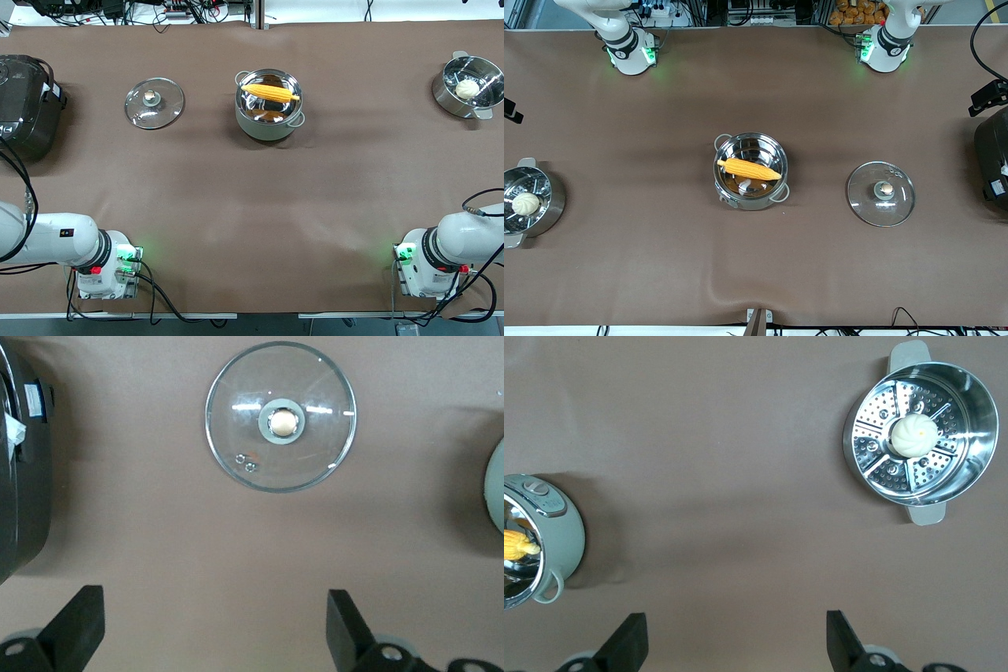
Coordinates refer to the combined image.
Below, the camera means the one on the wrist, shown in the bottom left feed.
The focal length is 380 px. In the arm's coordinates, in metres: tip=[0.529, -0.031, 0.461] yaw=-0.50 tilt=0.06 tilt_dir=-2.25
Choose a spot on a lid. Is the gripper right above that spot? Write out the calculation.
Lid: pixel (281, 416)
Where the gripper would land: (236, 463)
Error right in the picture ≈ 0.068 m
Error up in the picture ≈ 0.075 m
Picture right, in the arm's axes = (cos(yaw), sin(yaw)) = (cos(-0.50), sin(-0.50)) = (0.878, -0.479)
Picture up, in the arm's axes = (-sin(yaw), cos(yaw)) = (0.479, 0.878)
Move = error right × picture right + error up × picture up = 0.068 × (0.878, -0.479) + 0.075 × (0.479, 0.878) = (0.096, 0.033) m
Target = tip + move = (0.529, -0.031) + (0.096, 0.033) = (0.625, 0.002) m
Length of the move = √(0.096² + 0.033²) = 0.102 m
Lined up (within 0.02 m)? 0.102 ≥ 0.02, so no
